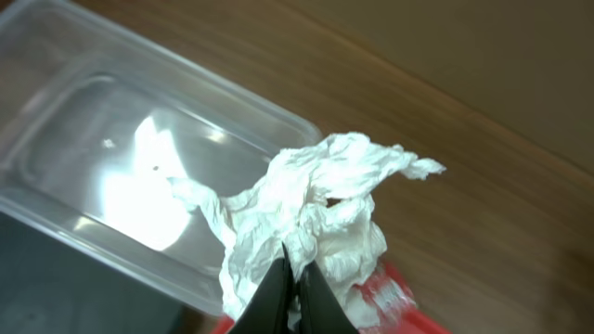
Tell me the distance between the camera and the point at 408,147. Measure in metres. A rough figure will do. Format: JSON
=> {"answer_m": 0.42}
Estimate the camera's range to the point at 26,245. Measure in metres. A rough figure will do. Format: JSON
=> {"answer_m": 0.31}
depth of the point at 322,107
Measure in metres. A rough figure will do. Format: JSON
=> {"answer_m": 0.42}
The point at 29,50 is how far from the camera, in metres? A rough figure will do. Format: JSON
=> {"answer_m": 0.32}
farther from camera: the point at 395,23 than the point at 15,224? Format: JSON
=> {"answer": true}
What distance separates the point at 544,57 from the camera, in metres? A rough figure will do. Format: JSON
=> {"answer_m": 0.34}
